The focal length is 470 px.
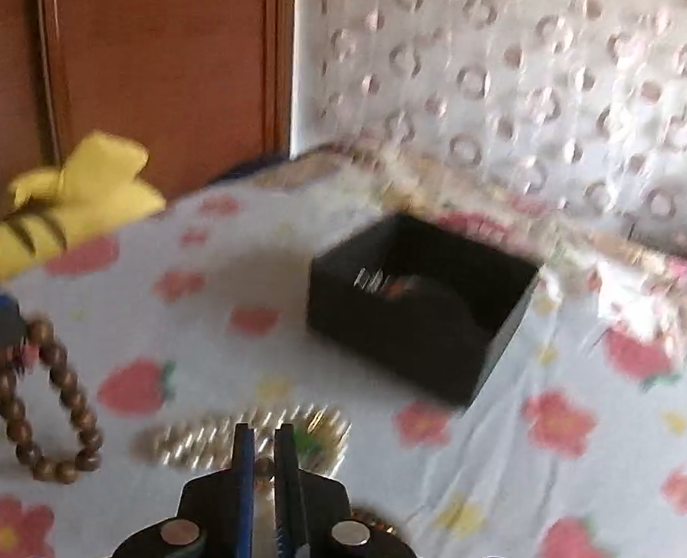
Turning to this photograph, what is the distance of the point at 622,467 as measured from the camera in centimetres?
24.9

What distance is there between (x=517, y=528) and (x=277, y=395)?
161 mm

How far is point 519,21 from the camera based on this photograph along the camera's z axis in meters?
1.662

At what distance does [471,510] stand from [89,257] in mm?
375

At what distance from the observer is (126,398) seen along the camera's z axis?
257mm

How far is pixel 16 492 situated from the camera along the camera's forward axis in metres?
0.186

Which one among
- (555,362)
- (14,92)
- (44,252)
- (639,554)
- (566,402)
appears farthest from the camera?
(14,92)

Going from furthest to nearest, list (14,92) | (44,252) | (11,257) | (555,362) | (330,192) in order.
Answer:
(330,192)
(14,92)
(44,252)
(11,257)
(555,362)

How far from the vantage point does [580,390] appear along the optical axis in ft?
1.003

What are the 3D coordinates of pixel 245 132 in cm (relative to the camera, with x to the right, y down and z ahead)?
(-26.6, -42.0, 128.4)

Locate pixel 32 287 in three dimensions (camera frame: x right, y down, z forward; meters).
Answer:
(-0.264, 0.003, 0.342)

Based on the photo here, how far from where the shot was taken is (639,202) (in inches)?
68.62

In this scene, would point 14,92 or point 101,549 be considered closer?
point 101,549

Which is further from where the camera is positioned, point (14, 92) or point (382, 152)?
point (382, 152)

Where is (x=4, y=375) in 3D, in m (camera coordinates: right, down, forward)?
(-0.141, 0.039, 0.159)

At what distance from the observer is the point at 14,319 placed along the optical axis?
0.154 m

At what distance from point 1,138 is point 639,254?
5.047 feet

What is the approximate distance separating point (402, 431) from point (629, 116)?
1.945 m

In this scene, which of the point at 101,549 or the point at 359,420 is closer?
the point at 101,549

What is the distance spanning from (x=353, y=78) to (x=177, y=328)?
2.076 metres

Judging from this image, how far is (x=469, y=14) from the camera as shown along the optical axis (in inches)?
68.68

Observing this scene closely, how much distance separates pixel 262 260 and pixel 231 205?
0.123 metres

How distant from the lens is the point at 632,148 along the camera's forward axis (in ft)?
5.463
